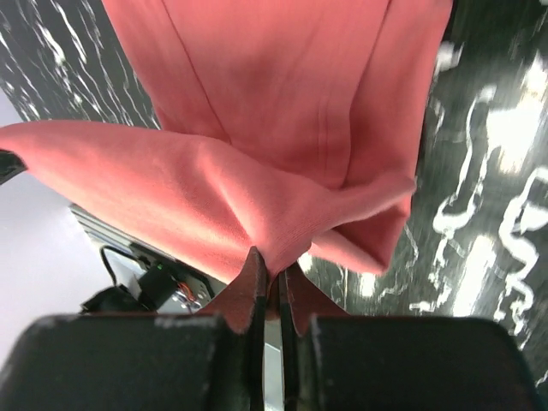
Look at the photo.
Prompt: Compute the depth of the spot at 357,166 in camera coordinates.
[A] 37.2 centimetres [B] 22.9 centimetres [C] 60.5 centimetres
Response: B

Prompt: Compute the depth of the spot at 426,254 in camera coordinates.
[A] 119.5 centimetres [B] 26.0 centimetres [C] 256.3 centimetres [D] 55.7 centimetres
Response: B

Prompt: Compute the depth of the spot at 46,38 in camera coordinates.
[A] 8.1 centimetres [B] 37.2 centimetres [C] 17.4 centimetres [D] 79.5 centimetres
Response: B

